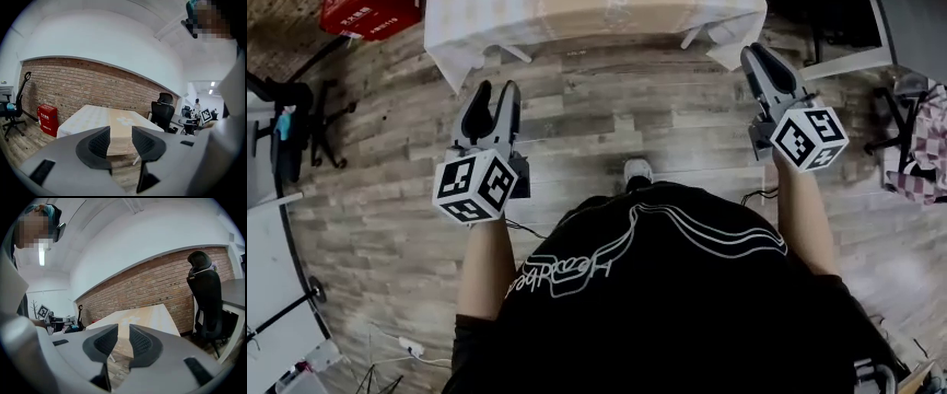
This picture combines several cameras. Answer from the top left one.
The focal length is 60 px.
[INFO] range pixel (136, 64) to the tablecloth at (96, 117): 1.045 metres
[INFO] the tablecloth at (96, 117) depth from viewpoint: 0.488 metres
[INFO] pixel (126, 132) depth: 0.370 metres
